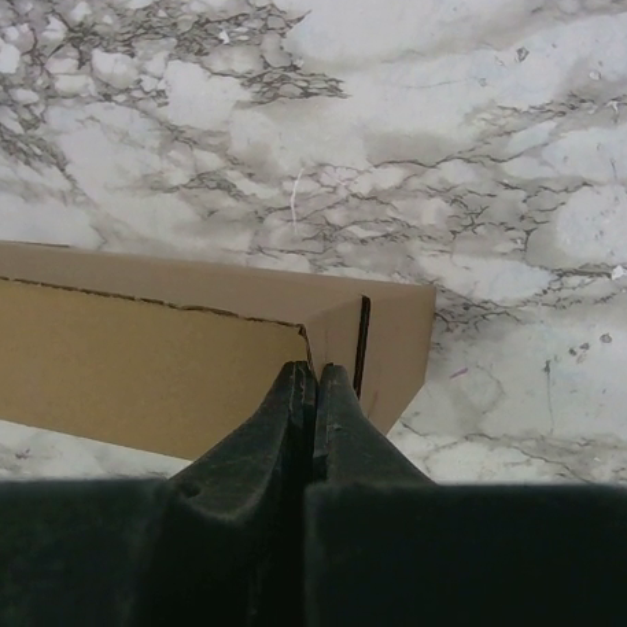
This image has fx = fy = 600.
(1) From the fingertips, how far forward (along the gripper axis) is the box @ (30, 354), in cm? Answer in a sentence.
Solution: The along-axis distance from the fingertips to the box @ (30, 354) works out to 3.7 cm.
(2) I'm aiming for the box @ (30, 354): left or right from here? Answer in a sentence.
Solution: The box @ (30, 354) is positioned to the gripper's left.
